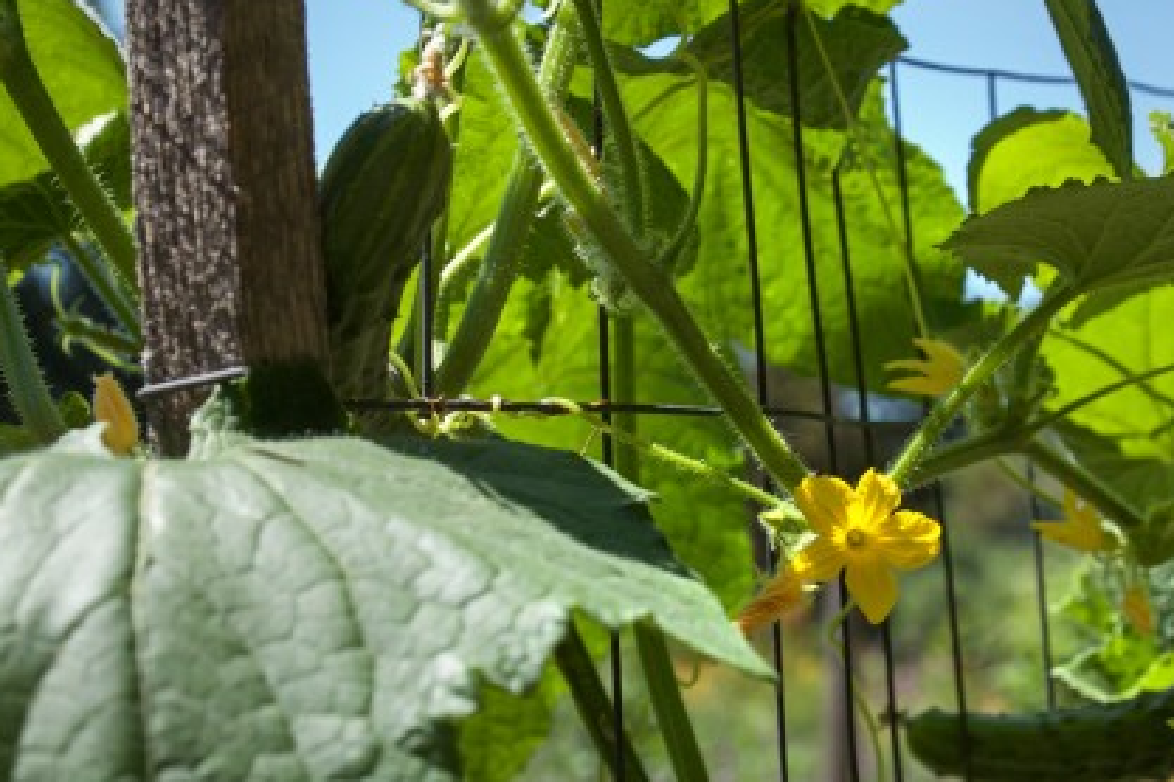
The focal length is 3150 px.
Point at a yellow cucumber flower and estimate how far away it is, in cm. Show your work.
Location: (862, 538)
Endpoints: (800, 485), (910, 569)
Span in pixels = √((910 - 800)² + (569 - 485)²) = 138 px
True span ≈ 3.6 cm
Distance from the camera = focal length × true span / span in pixels = 3150 × 3.6 / 138 = 82.2 cm
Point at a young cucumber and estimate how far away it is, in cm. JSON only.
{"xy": [1119, 729], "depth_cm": 102.2}
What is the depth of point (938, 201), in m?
1.109
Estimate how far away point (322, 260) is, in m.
0.791
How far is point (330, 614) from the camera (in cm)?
68.1
